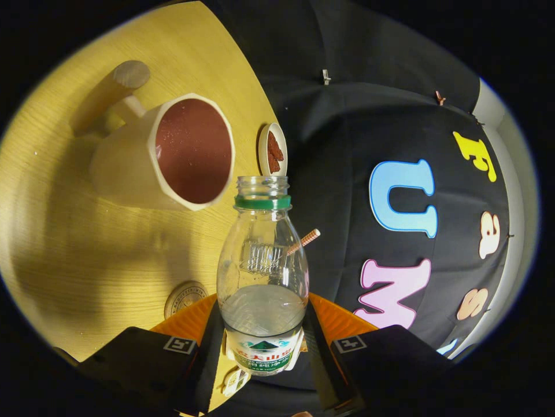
Estimate the camera's range to the round coaster at x=185, y=298. [cm] -> 19.2
Order the small round dish at x=273, y=150 and the spot at pixel x=335, y=220 by distance to the camera: which is closest? -> small round dish at x=273, y=150
What is the distance between the small round dish at x=273, y=150 and the round coaster at x=185, y=298, measured point to point? [cm] -> 47.1
What depth would a depth sensor at the camera report for the spot at pixel x=231, y=246? [cm] -> 10.0
depth of the spot at pixel x=203, y=335
[cm] -> 7.3
Verify: the spot at pixel x=409, y=275 has smaller depth from the camera than the spot at pixel x=126, y=271. -> no
Is the spot at pixel x=322, y=339 farther from the camera than the spot at pixel x=248, y=97, or is it the other way around? -> spot at pixel x=248, y=97
